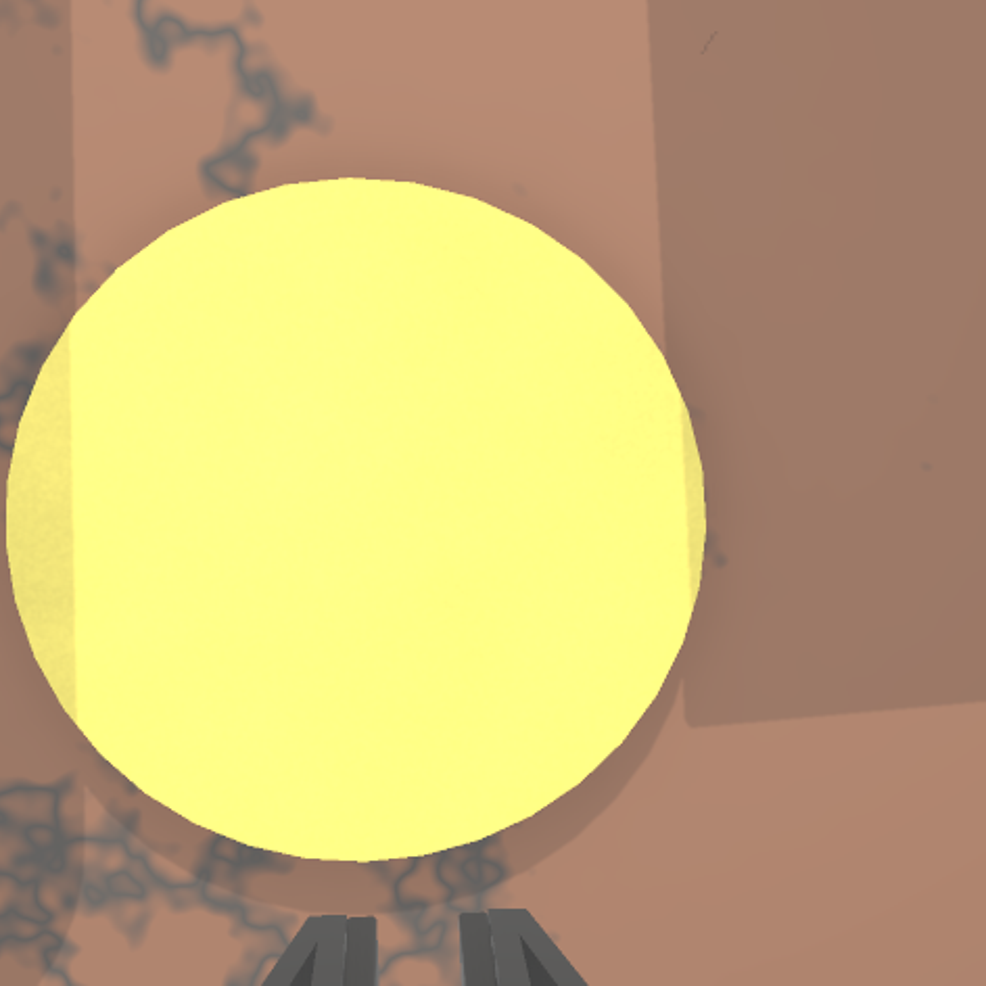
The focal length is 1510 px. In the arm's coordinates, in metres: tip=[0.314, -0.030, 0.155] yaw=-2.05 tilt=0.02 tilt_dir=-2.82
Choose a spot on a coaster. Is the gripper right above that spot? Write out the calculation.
Coaster: pixel (356, 519)
Going straight down, the gripper lands at: (396, 629)
Gap right in the image: about -0.004 m
Gap up in the image: about 0.015 m
Image right, in the arm's axes = (cos(yaw), sin(yaw)) = (cos(-2.05), sin(-2.05)) = (-0.461, -0.887)
Image up, in the arm's axes = (-sin(yaw), cos(yaw)) = (0.887, -0.461)
Move = gap right * image right + gap up * image up = -0.004 * (-0.461, -0.887) + 0.015 * (0.887, -0.461) = (0.015, -0.003) m
Goal = tip + move = (0.314, -0.030) + (0.015, -0.003) = (0.329, -0.033) m
Length of the move = sqrt(0.015^2 + (-0.003)^2) = 0.015 m
Lined up (within 0.02 m)? 0.015 < 0.02, so yes
